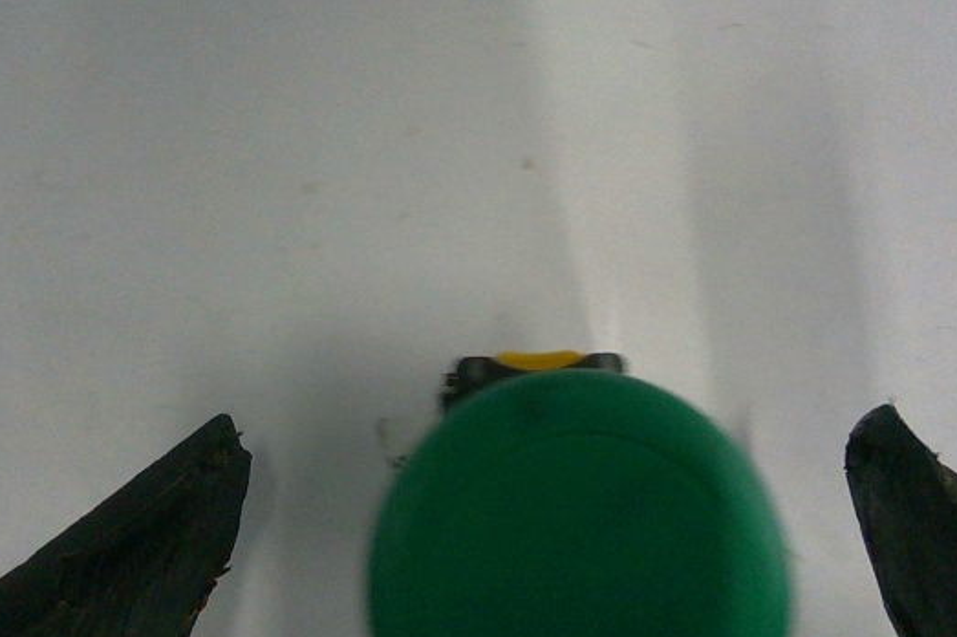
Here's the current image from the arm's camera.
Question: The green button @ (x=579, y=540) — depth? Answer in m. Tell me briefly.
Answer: Close to 0.070 metres.

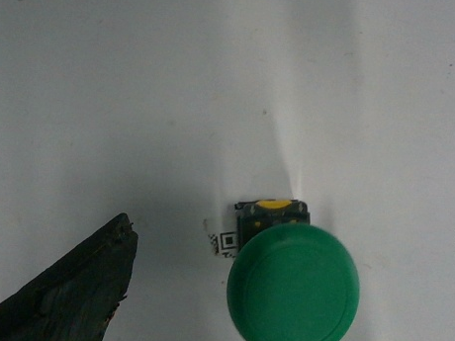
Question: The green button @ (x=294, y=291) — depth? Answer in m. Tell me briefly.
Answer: Close to 0.110 metres.

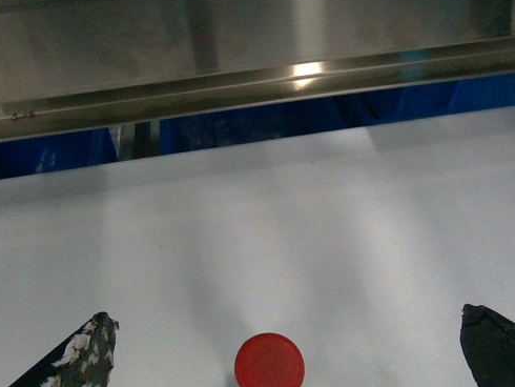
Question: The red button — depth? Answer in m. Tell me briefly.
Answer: Close to 0.226 metres.

